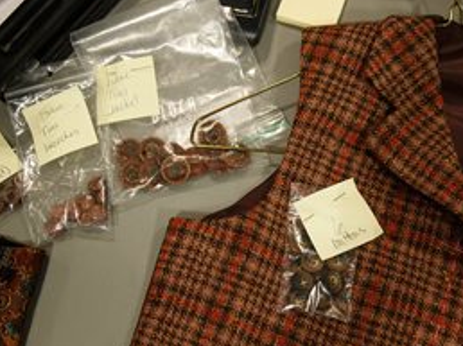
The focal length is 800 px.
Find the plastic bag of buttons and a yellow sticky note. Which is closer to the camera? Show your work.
Plastic bag of buttons: pixel (176, 92), depth ≈ 100.5 cm
Yellow sticky note: pixel (338, 219), depth ≈ 85.3 cm
Comparison: 85.3 < 100.5
Answer: yellow sticky note
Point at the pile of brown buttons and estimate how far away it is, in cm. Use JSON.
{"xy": [176, 158], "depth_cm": 98.0}
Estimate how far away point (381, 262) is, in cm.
85.5
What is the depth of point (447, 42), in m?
0.92
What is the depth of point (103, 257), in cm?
98.0
